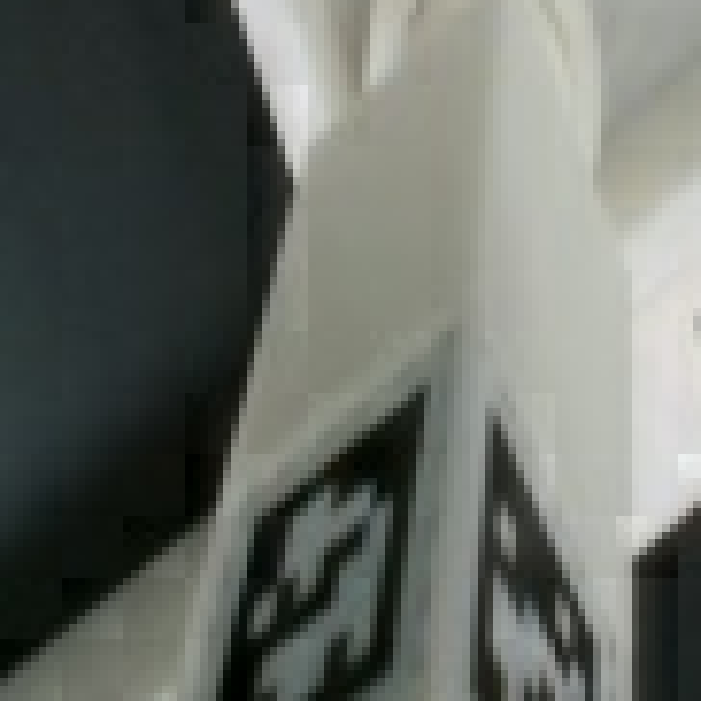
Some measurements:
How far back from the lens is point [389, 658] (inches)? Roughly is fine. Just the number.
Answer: 4
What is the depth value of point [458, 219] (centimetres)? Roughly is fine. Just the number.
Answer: 13
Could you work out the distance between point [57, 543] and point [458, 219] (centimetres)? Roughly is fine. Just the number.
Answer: 11
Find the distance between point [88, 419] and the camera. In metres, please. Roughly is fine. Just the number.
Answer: 0.21
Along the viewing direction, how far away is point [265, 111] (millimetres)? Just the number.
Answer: 198
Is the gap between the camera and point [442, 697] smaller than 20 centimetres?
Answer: yes
